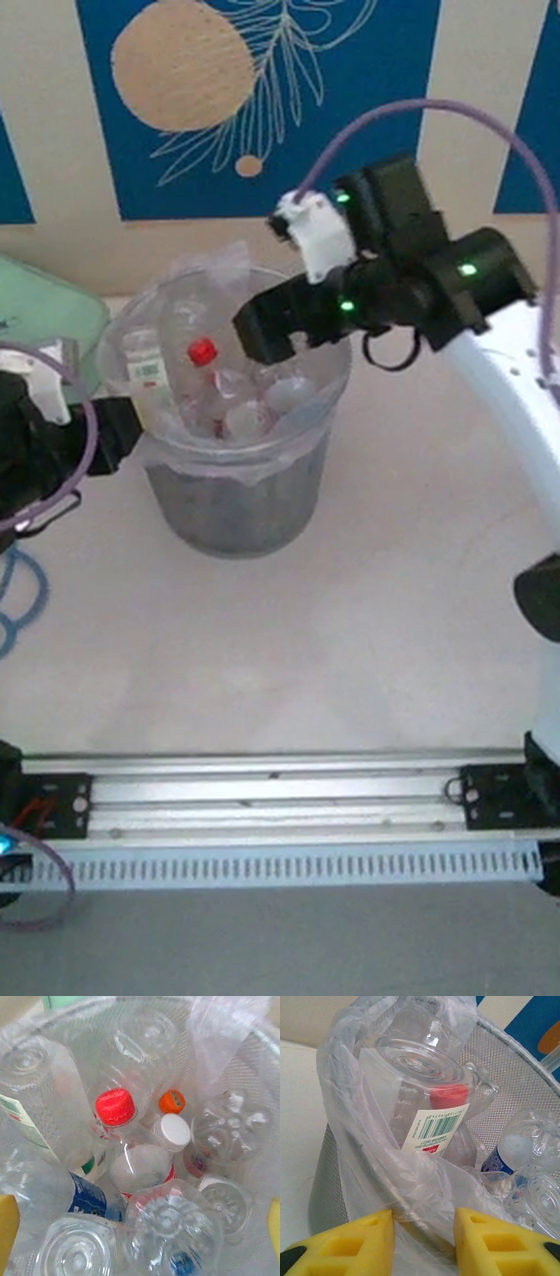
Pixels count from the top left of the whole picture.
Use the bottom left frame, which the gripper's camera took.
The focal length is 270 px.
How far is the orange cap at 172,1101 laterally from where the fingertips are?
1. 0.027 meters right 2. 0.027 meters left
1.
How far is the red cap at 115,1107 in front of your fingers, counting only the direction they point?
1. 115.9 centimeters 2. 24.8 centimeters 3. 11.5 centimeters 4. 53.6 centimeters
3.
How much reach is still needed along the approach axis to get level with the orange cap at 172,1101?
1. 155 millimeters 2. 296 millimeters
1.
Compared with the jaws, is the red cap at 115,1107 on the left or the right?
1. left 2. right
1.
